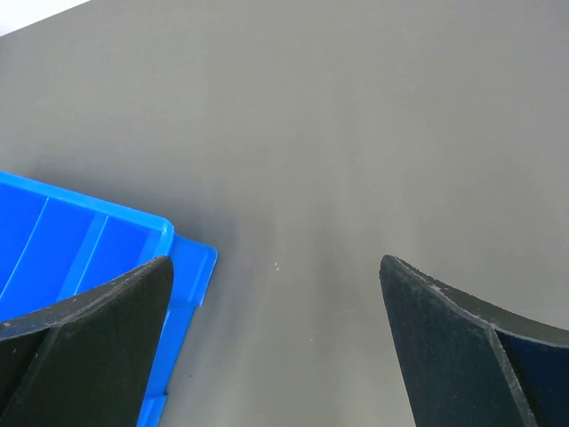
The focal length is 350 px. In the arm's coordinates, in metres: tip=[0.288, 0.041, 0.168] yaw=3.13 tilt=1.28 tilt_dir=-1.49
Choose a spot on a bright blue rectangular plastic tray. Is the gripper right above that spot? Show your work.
Bright blue rectangular plastic tray: pixel (68, 242)
Going straight down, the gripper lands at: (337, 309)
Offset right in the image ≈ -0.294 m
Offset up in the image ≈ 0.083 m
Image right, in the arm's axes = (cos(yaw), sin(yaw)) = (cos(3.13), sin(3.13)) = (-1.000, 0.012)
Image up, in the arm's axes = (-sin(yaw), cos(yaw)) = (-0.012, -1.000)
Move = offset right × image right + offset up × image up = -0.294 × (-1.000, 0.012) + 0.083 × (-0.012, -1.000) = (0.293, -0.087) m
Goal = tip + move = (0.288, 0.041) + (0.293, -0.087) = (0.581, -0.046) m
Distance to move = √(0.293² + (-0.087)²) = 0.306 m
Lined up (within 0.02 m)? 0.306 ≥ 0.02, so no
